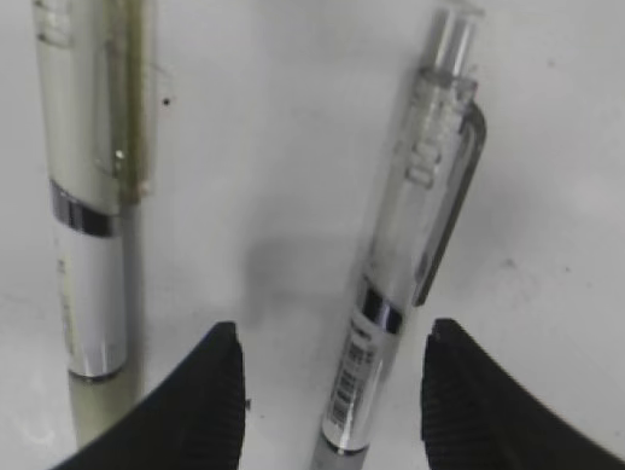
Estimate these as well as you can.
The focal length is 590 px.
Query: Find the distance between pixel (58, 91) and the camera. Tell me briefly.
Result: In this image, the depth of pixel (58, 91) is roughly 0.099 m.
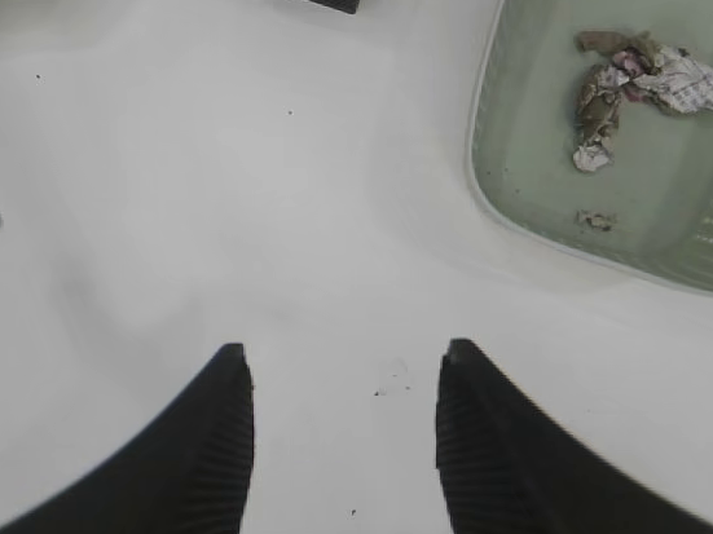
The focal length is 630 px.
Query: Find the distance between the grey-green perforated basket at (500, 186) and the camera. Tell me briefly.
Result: In this image, the depth of the grey-green perforated basket at (500, 186) is roughly 0.351 m.
